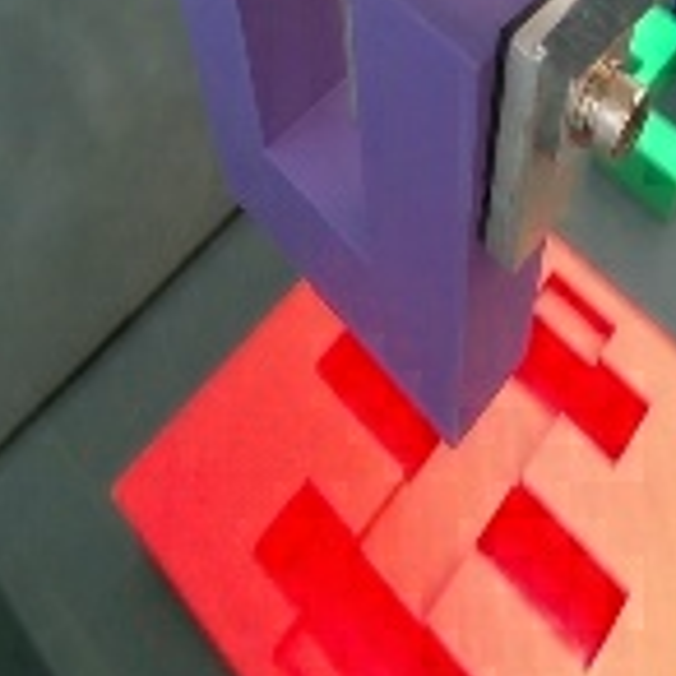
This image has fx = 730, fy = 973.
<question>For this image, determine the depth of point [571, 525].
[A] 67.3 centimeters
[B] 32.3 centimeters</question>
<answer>[B] 32.3 centimeters</answer>
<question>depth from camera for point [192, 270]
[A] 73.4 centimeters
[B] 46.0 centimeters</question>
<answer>[B] 46.0 centimeters</answer>
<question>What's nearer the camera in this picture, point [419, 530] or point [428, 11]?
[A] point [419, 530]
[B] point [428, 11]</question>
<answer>[B] point [428, 11]</answer>
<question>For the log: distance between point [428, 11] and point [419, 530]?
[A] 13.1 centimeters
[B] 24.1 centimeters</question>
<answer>[B] 24.1 centimeters</answer>
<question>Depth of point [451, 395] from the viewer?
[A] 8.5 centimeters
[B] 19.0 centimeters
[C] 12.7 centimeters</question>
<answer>[B] 19.0 centimeters</answer>
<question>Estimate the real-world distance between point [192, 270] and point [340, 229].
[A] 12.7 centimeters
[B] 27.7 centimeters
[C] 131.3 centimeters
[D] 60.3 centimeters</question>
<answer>[B] 27.7 centimeters</answer>
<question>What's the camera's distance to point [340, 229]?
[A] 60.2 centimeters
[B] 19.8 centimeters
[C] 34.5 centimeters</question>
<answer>[B] 19.8 centimeters</answer>
